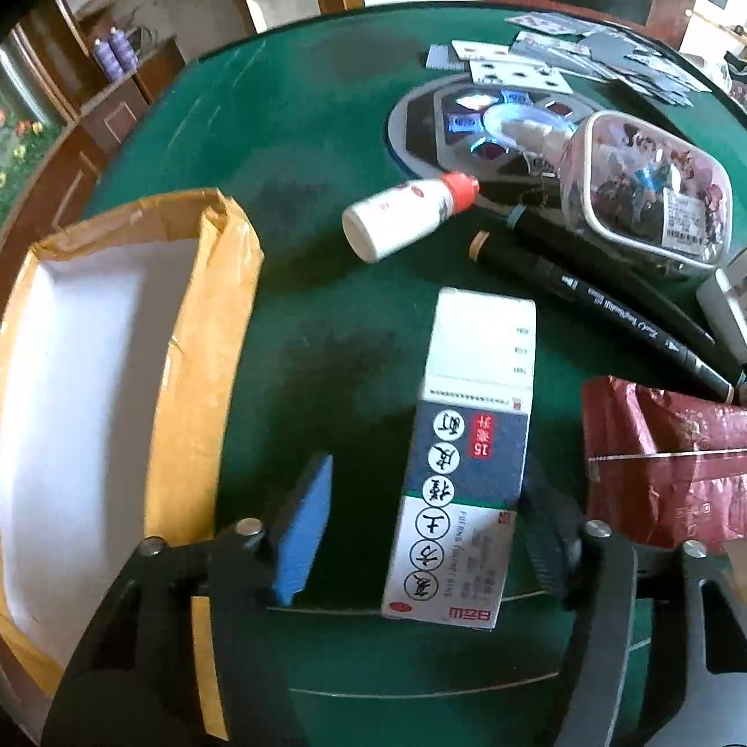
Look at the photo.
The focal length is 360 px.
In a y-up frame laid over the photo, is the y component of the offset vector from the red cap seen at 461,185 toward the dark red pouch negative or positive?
negative
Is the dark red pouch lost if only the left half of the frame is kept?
yes
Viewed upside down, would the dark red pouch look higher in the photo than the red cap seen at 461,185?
yes
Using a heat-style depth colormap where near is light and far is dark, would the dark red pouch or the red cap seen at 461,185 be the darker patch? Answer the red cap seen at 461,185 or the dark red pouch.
the red cap
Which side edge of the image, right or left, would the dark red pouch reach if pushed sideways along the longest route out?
left
